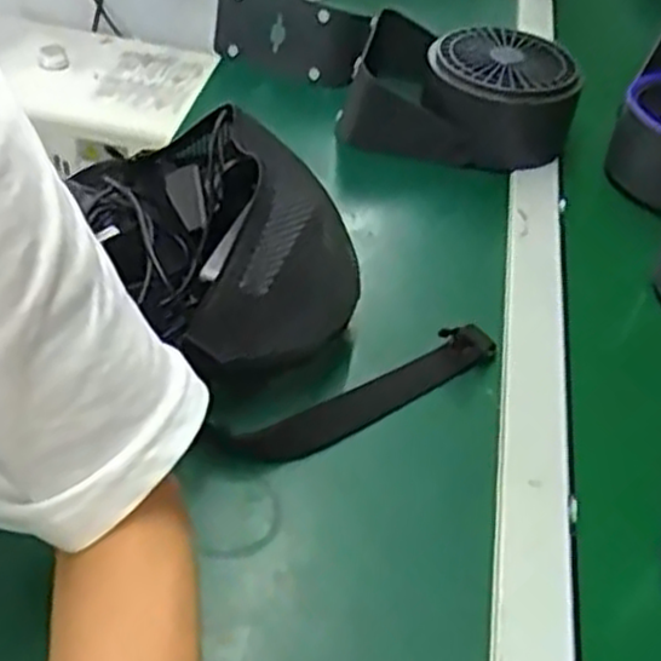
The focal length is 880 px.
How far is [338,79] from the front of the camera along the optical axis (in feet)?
2.780

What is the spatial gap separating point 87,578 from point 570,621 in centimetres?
25.1

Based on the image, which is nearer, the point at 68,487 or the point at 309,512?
the point at 68,487

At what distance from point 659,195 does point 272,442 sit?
0.418m

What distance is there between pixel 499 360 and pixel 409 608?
199mm

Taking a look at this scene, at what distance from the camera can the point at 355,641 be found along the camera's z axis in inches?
17.50

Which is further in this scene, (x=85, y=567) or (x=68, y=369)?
(x=85, y=567)

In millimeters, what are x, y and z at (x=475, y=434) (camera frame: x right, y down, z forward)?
(92, 66, 555)

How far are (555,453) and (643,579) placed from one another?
0.294ft

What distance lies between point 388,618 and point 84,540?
6.73 inches

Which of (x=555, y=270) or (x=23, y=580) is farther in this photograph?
(x=555, y=270)

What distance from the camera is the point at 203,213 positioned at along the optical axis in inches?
24.67

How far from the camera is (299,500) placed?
506 millimetres

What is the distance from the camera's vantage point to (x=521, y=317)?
0.656 m

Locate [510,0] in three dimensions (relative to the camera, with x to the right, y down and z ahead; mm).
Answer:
(222, -407, 1082)

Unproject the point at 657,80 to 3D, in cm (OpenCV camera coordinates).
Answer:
(28.8, -22.0, 76.9)

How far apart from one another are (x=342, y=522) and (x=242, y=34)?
1.788 feet

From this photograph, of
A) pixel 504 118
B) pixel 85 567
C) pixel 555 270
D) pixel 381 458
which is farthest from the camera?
pixel 504 118

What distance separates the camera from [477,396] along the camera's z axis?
1.897ft

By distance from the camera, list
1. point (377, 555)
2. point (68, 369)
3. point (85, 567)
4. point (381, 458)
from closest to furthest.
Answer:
point (68, 369) → point (85, 567) → point (377, 555) → point (381, 458)

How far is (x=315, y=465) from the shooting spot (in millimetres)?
527

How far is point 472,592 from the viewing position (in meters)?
0.469

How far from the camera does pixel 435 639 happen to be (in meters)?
0.448
